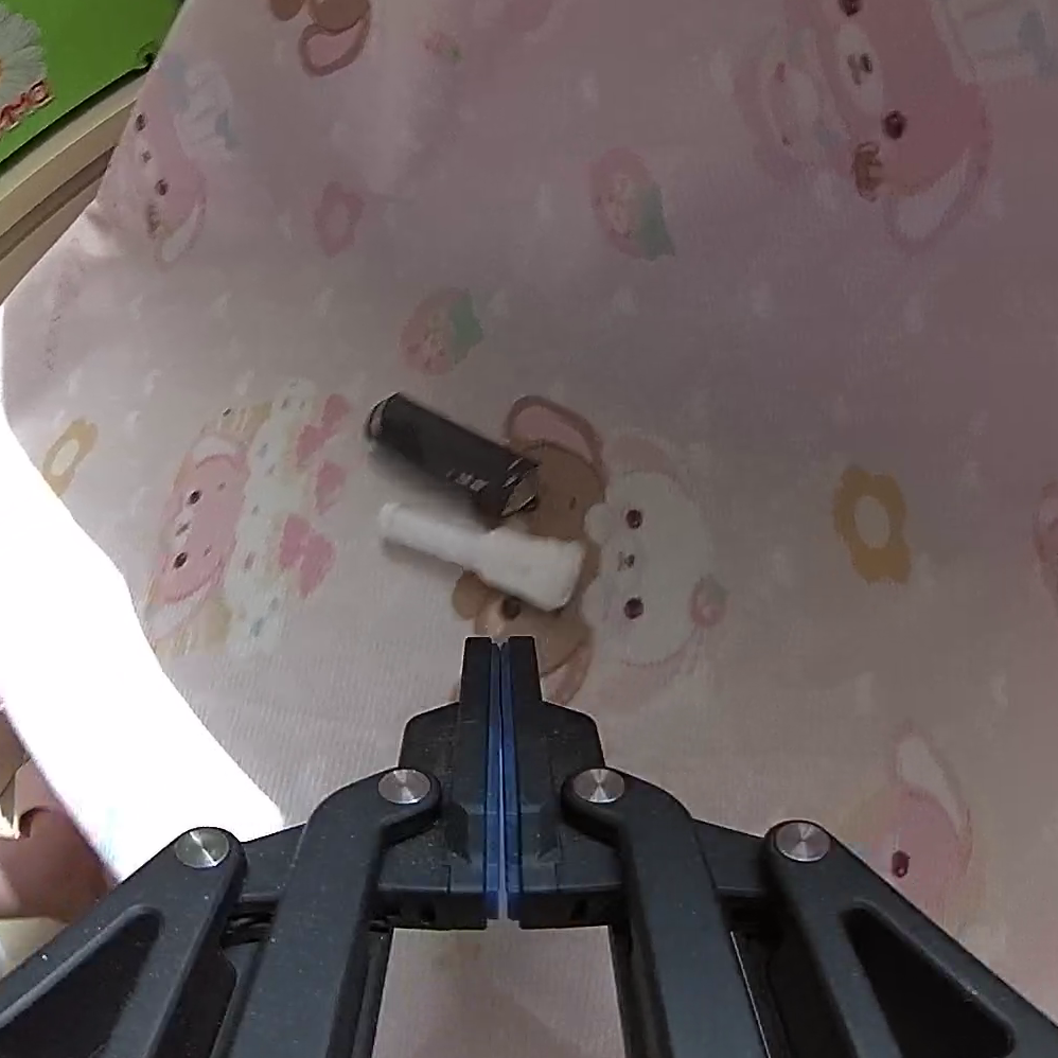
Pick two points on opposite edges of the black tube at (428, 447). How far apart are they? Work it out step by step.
Physical size ~ 5.2 cm
Opposite edges: (369, 418), (536, 502)
Apparent size = sqrt((536 - 369)**2 + (502 - 418)**2) = 187 px
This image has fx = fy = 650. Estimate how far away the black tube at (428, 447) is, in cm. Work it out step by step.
Depth = focal length * physical size / apparent size = 650 * 5.2 / 187 = 18.1 cm
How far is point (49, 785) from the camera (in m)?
0.141
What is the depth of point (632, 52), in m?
0.134
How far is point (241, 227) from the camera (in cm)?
22.6
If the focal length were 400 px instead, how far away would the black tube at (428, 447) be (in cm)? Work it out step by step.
Depth = focal length * physical size / apparent size = 400 * 5.2 / 187 = 11.1 cm
